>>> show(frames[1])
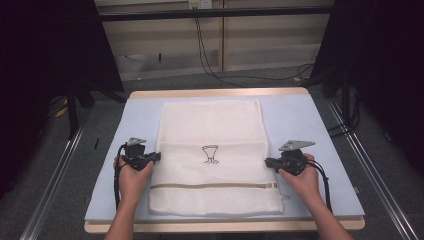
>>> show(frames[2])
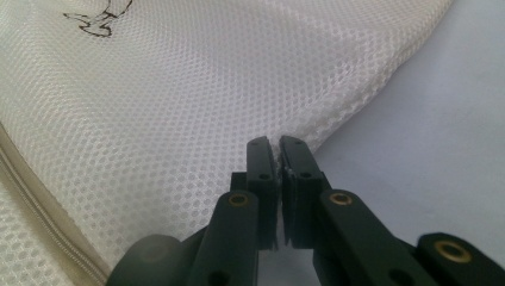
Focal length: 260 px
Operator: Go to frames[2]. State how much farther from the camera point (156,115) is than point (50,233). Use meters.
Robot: 0.038 m
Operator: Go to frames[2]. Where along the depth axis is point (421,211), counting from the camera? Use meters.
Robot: 0.108 m
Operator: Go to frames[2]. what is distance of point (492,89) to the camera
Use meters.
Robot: 0.134 m
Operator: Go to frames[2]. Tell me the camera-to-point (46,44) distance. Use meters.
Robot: 0.173 m
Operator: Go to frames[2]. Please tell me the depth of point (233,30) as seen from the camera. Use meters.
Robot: 0.166 m
